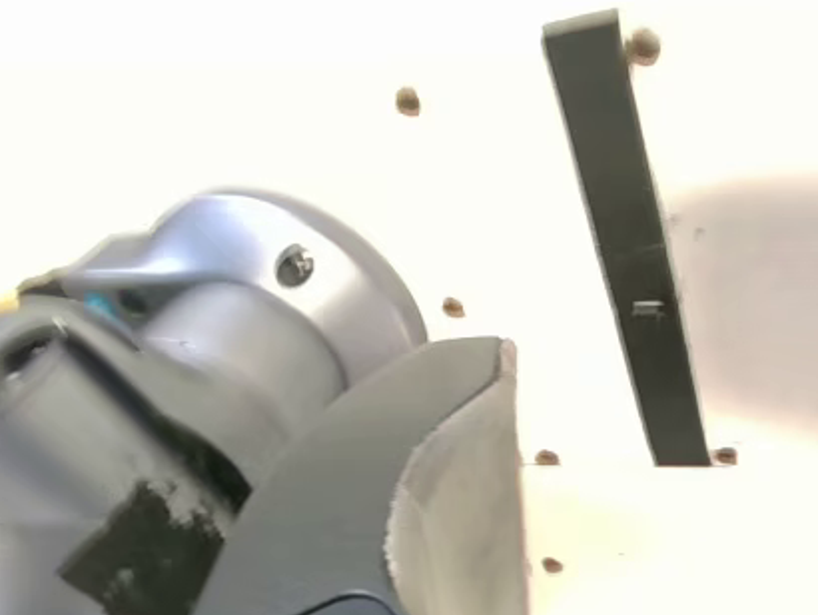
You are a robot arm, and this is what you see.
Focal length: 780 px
**Question:** Determine whether the strip is wider than 1.2 in.
A) Yes
B) No
**Answer:** B

**Question:** The strip — depth?
A) 8.6 in
B) 14.5 in
**Answer:** A

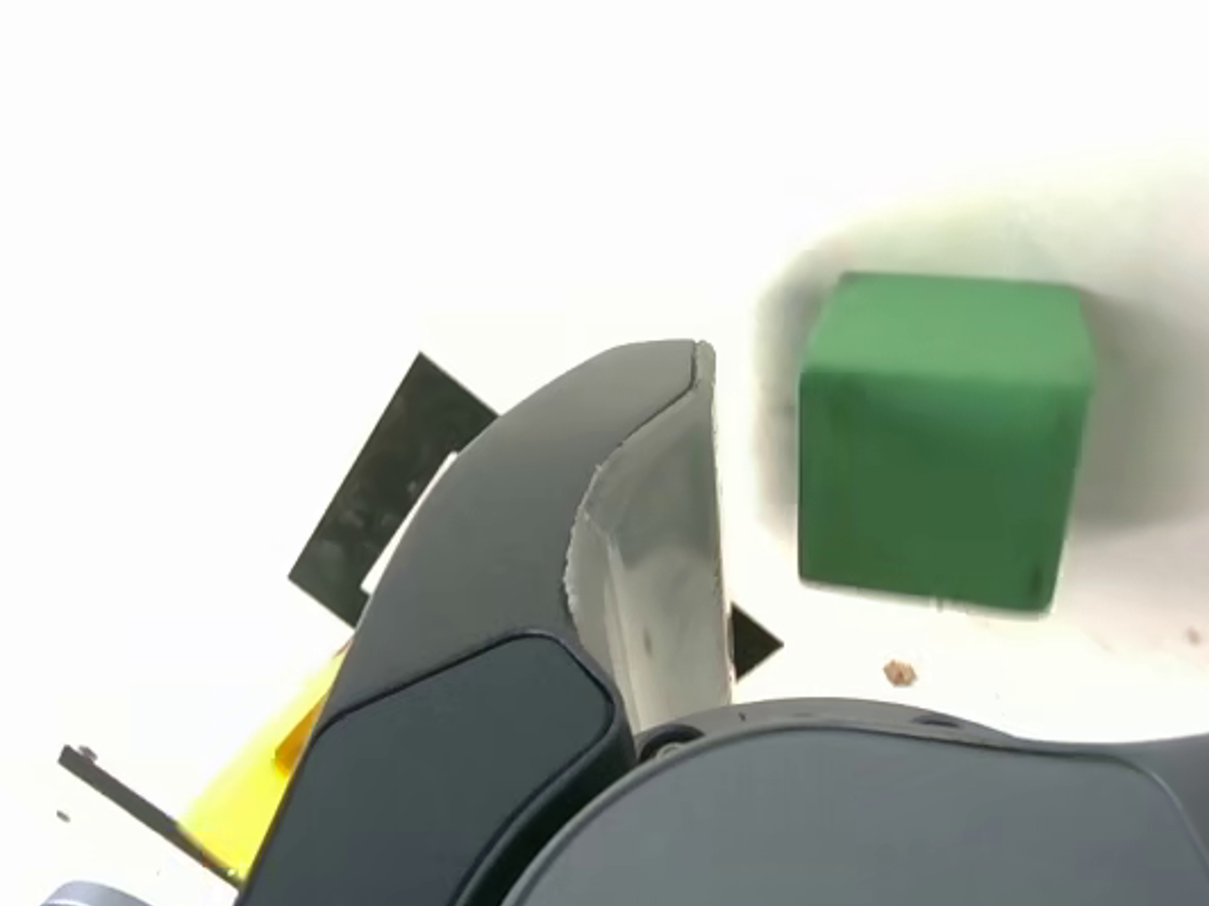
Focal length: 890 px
**Question:** Determine whether the green cube at (944, 439) is wider than 0.8 in.
A) Yes
B) No
**Answer:** A

**Question:** The yellow cube at (269, 761) — depth?
A) 2.8 in
B) 5.8 in
**Answer:** B

